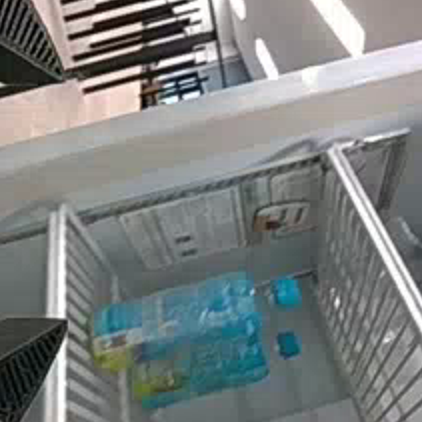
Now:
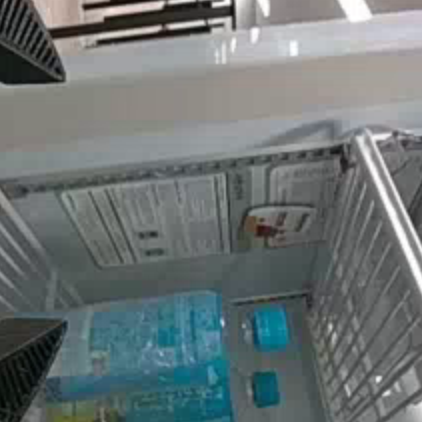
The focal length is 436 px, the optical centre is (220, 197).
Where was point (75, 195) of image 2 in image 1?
[129, 216]
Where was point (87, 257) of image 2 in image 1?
[137, 262]
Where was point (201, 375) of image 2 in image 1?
[242, 327]
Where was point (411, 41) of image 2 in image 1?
[356, 79]
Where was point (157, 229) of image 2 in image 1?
[189, 234]
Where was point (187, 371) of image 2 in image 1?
[232, 326]
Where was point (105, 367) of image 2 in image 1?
[175, 331]
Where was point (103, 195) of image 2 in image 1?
[149, 214]
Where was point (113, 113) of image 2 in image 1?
[156, 155]
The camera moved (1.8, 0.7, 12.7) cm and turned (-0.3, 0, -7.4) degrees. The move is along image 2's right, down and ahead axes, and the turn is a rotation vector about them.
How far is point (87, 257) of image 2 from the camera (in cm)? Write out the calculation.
In image 1: (137, 262)
Lens distortion: small
Without the rotation = (137, 262) rotated by (0.3, 0, 7.4) degrees = (130, 248)
Parallax in x = 130 − 87 = 43 px
Pixels from centre = 130 − 220 = -90 px
Depth = (focal length × move right − pixels from centre × move ahead) / parallax = (436 × 1.8 − (-90) × 12.7) / 43 = (784.8 − (-1143)) / 43 = 1927.8 / 43 = 44.8 cm
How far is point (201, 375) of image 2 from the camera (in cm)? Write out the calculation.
In image 1: (242, 327)
Lens distortion: small
Without the rotation = (242, 327) rotated by (0.3, 0, 7.4) degrees = (225, 326)
Parallax in y = 326 − 375 = -49 px
Pixels from centre = 326 − 197 = 129 px
Depth = (focal length × move down − pixels from centre × move ahead) / parallax = (436 × 0.7 − 129 × 12.7) / (-49) = (305.2 − 1638.3) / (-49) = -1333.1 / (-49) = 27.2 cm
